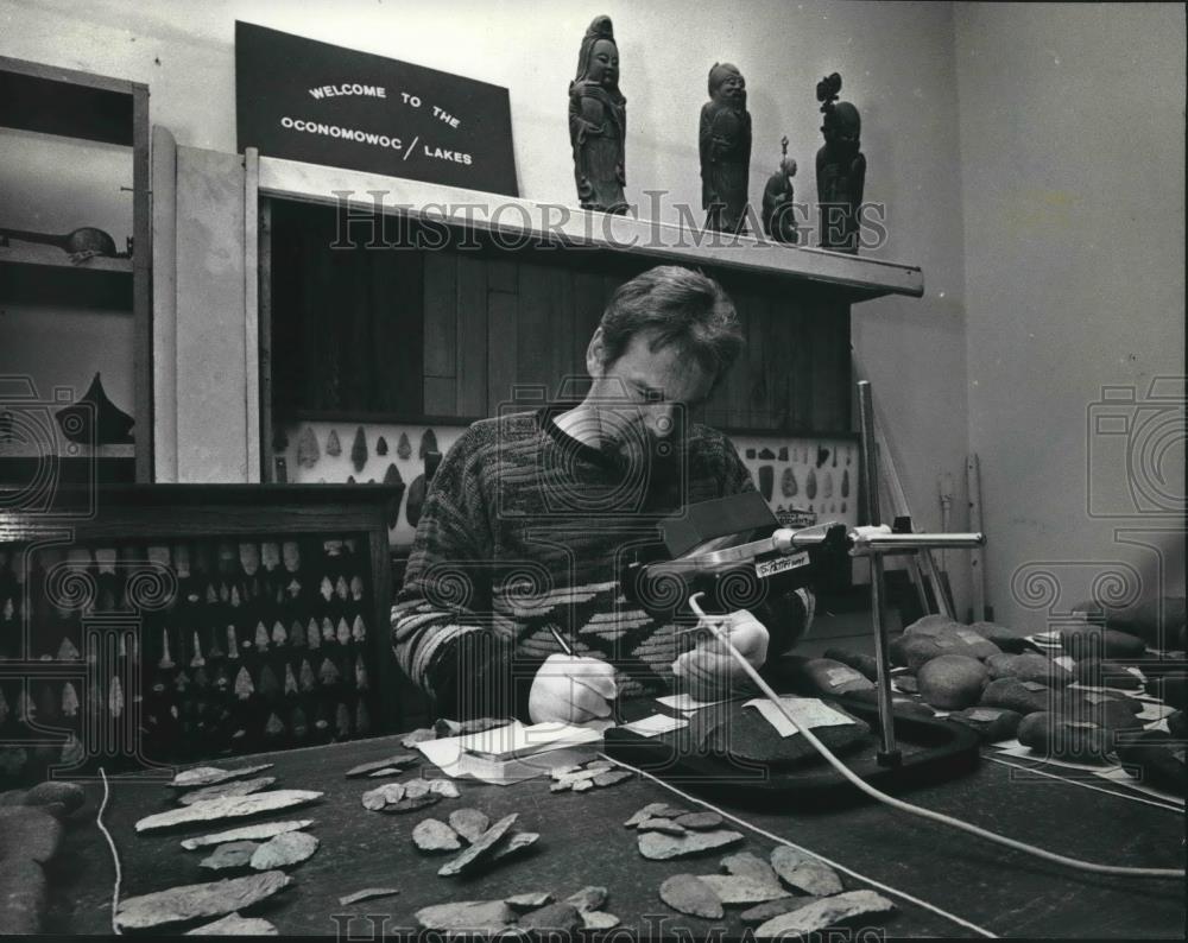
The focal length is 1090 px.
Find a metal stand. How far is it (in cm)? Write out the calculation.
Position in the image: (878, 583)
Opposite edges: (864, 380), (896, 765)
Apparent size = √((896 - 864)² + (765 - 380)²) = 386 px
Actual size ≈ 45.3 cm
Depth = focal length · actual size / apparent size = 1090 · 45.3 / 386 = 127.9 cm
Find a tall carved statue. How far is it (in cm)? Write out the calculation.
Position in the image: (598, 121)
Opposite edges: (595, 17), (602, 211)
Apparent size = √((602 - 595)² + (211 - 17)²) = 194 px
Actual size ≈ 40.3 cm
Depth = focal length · actual size / apparent size = 1090 · 40.3 / 194 = 226.4 cm
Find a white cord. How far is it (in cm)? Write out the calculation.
Position in the image: (813, 854)
Opposite edges: (602, 754), (994, 936)
Apparent size = √((994 - 602)² + (936 - 754)²) = 432 px
Actual size ≈ 42.8 cm
Depth = focal length · actual size / apparent size = 1090 · 42.8 / 432 = 108.0 cm
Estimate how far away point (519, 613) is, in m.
2.121
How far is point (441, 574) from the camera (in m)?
2.139
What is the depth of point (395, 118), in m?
2.543
